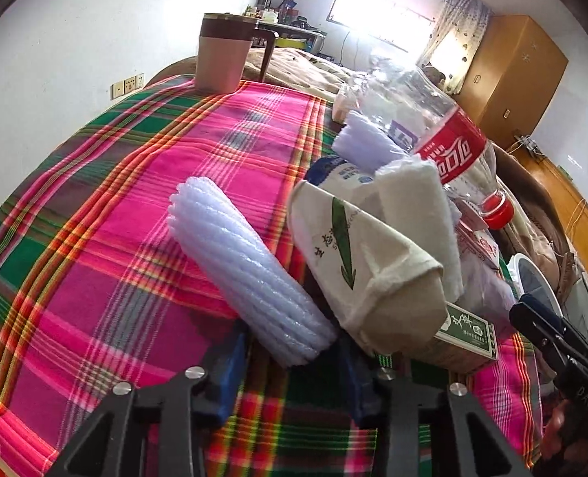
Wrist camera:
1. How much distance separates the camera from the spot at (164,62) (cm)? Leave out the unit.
110.9
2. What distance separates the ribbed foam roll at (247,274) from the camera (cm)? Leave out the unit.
10.4
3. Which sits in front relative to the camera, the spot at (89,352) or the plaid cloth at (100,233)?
spot at (89,352)
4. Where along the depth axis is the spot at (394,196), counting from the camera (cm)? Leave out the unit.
11.1
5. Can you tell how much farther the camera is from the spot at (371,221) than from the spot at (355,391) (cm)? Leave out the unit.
2.9
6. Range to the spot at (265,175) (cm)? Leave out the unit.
20.9
